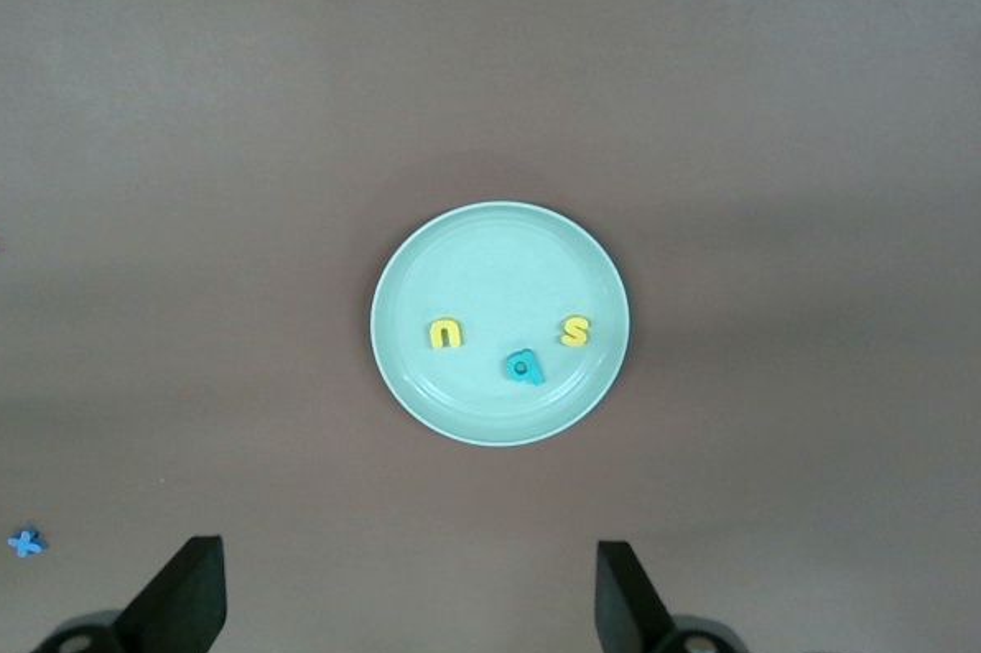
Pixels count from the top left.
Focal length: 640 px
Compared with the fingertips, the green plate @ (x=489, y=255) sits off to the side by 3.8 cm right.
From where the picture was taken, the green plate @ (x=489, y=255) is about 49.5 cm away.
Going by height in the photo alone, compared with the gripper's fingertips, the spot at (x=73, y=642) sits lower.
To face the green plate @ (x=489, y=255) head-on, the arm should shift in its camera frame up.
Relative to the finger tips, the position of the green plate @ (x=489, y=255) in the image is higher.
